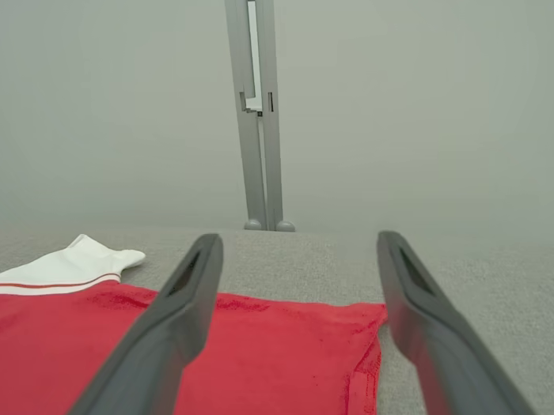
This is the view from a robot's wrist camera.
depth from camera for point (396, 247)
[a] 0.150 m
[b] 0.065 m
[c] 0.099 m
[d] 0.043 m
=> [c] 0.099 m
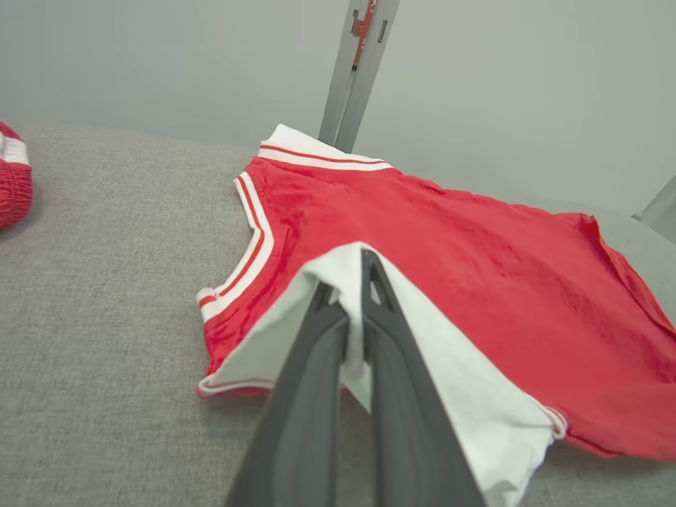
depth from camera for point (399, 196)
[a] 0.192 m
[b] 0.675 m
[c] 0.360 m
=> [c] 0.360 m
